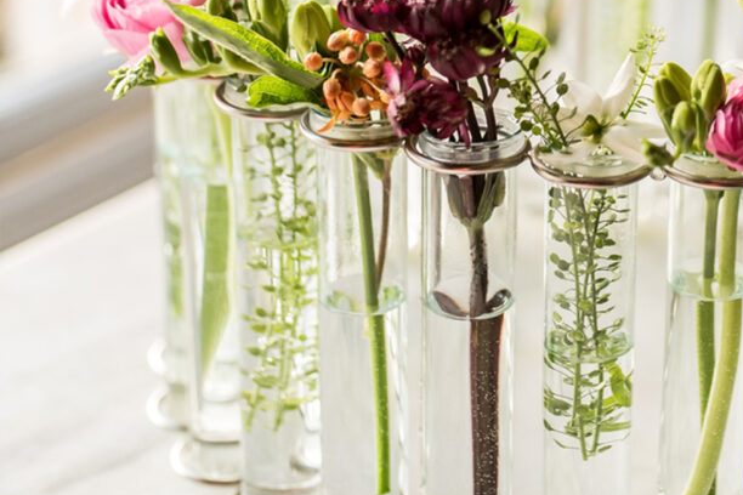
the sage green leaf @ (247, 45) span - 0.052 meters
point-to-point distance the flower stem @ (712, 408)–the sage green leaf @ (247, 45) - 0.179 meters
